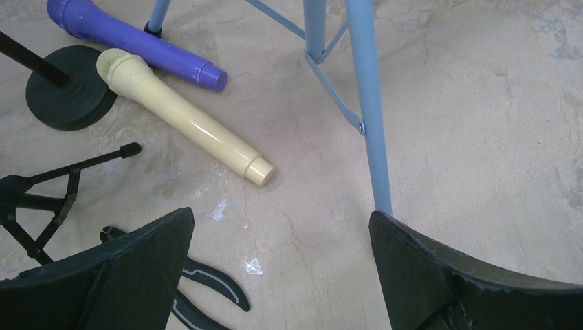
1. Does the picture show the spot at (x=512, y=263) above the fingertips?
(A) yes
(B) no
B
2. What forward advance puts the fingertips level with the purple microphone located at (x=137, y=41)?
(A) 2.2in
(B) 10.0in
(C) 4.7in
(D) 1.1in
B
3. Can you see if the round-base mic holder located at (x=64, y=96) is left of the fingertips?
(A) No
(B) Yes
B
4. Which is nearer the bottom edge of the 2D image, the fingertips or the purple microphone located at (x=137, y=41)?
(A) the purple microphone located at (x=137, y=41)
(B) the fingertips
B
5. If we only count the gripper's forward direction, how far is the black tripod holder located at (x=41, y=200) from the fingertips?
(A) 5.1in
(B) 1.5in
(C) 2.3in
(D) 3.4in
D
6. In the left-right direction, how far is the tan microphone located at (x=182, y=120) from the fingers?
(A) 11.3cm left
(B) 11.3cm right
A
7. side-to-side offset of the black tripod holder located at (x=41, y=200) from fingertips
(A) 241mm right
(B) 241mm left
B
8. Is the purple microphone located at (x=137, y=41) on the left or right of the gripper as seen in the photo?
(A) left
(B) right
A
